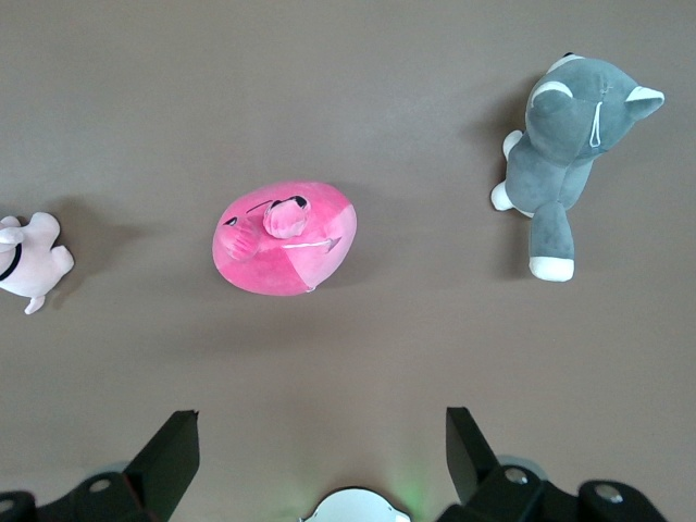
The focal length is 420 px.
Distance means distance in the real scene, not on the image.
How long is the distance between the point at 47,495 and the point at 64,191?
20.67 inches

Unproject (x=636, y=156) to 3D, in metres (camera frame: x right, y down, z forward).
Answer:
(0.411, -0.153, 0.599)

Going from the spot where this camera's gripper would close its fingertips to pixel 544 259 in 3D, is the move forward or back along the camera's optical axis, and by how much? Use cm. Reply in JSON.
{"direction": "forward", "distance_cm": 35.4}

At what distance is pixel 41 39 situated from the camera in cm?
58.0

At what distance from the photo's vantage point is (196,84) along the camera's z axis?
0.59 meters

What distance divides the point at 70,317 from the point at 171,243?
20.8 centimetres

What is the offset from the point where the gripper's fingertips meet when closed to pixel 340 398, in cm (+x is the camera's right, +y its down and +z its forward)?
(-0.5, 15.9, 51.4)

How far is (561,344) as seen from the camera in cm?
65.5

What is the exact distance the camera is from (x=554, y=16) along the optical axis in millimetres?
566

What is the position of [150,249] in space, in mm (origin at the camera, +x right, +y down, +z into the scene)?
(-303, -20, 636)

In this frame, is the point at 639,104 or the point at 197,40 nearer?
the point at 639,104

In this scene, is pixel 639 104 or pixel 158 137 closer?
pixel 639 104

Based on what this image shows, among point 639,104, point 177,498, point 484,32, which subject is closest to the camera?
point 177,498

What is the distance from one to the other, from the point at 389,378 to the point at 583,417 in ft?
1.06

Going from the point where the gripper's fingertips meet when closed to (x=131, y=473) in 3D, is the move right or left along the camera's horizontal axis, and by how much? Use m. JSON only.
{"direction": "left", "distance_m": 0.050}

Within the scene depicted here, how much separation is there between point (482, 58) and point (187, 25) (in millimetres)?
409

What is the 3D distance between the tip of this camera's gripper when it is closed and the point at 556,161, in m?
0.46

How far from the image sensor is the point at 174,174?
61.4cm

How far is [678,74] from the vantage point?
0.58 meters

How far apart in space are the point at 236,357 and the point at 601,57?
0.69m

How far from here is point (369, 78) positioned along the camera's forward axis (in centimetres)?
58.5

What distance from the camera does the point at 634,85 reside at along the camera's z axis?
44.7cm

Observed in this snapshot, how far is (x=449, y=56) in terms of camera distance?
57.8cm

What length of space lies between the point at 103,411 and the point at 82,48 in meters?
0.56

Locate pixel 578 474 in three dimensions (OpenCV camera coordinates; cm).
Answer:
(38.2, 35.6, 69.9)

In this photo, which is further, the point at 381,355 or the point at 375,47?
the point at 381,355

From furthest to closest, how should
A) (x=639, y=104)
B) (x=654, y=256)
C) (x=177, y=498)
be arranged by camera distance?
(x=654, y=256) > (x=639, y=104) > (x=177, y=498)
